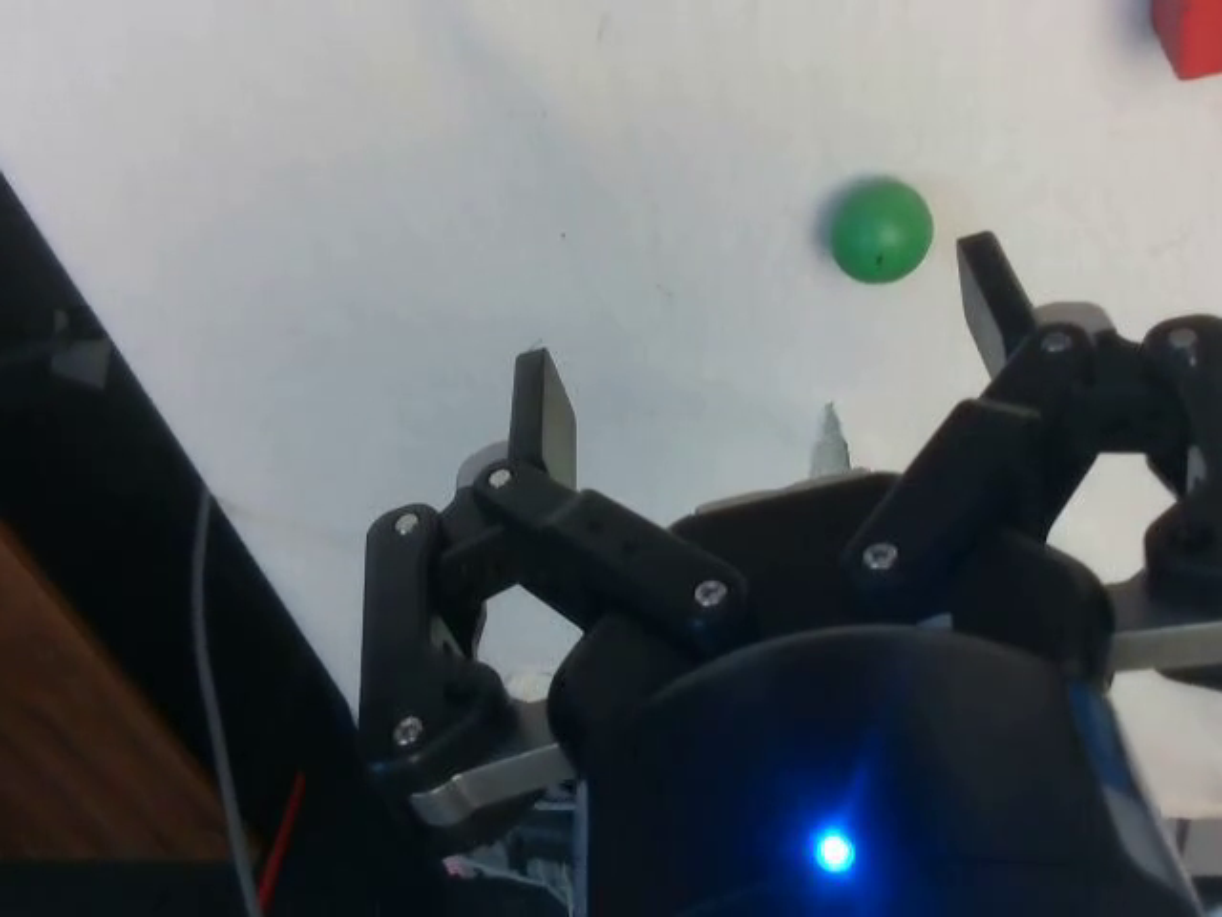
Could you tell me whether the green ball seen at (x=884, y=220) would fit into a gap 3 cm wide? Return a boolean. false
So how far away from us is the green ball seen at (x=884, y=220) in this picture? [cm] 48.4 cm
